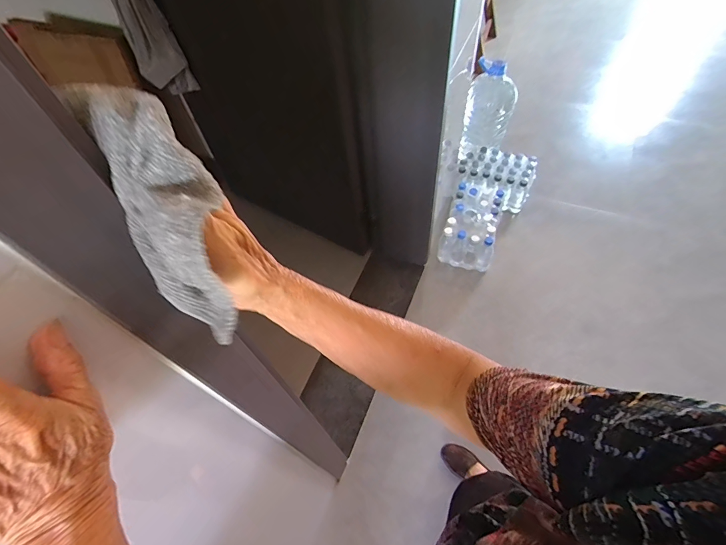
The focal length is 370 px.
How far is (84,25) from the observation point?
54.11 inches

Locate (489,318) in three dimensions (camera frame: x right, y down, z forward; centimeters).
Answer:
(47.7, 17.3, 141.5)

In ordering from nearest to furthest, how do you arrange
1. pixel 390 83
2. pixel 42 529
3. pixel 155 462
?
pixel 42 529
pixel 390 83
pixel 155 462

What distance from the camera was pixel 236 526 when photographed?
1131mm

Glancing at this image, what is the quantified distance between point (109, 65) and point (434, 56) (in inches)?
52.83

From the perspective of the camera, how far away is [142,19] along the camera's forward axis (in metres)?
1.133

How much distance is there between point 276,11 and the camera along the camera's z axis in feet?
3.435

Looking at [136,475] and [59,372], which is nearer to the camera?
[59,372]

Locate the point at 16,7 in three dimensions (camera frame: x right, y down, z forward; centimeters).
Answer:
(-142.3, -108.9, 153.9)

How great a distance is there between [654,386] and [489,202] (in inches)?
33.51

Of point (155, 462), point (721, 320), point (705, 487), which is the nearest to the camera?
point (705, 487)

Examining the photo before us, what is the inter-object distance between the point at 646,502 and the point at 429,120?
1.030 meters

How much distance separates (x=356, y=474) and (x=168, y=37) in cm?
151.2

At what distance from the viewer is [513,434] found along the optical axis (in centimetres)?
26.5

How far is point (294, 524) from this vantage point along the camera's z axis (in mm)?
1134

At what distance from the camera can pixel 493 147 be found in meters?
1.696

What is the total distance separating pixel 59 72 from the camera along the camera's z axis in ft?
5.010

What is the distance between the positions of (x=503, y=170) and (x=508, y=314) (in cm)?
64.0

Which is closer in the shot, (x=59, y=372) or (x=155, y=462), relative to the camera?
(x=59, y=372)

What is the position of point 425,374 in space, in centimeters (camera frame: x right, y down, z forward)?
(5.3, 8.7, 31.7)

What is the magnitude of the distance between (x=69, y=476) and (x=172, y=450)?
3.580 feet

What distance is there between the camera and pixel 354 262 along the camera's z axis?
1706mm

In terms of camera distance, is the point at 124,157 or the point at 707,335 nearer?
the point at 124,157
